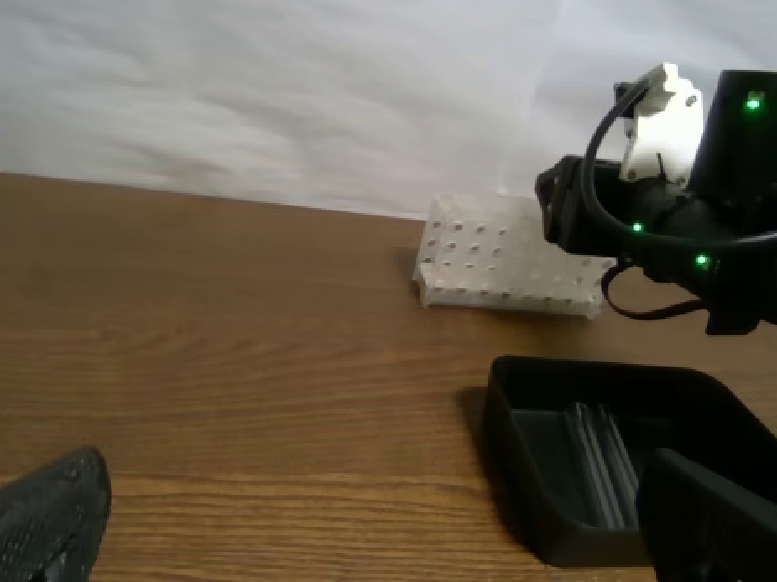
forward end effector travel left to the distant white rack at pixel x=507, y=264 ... 15.4 in
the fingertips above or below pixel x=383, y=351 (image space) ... below
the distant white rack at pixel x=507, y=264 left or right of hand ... right
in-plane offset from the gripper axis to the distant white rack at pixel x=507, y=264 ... right 4.0 in / down 5.4 in
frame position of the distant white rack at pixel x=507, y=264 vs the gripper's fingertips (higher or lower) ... higher
